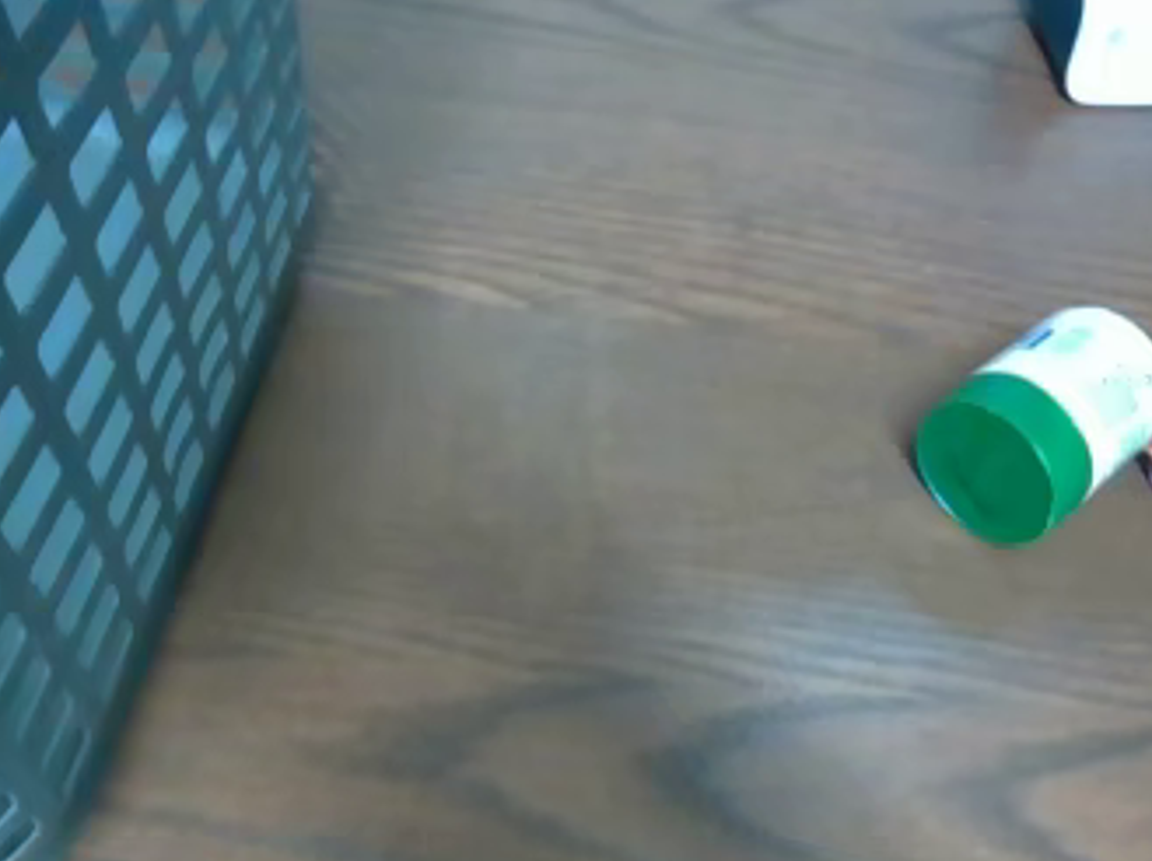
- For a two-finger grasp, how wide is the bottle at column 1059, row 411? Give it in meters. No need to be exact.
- Approx. 0.06 m
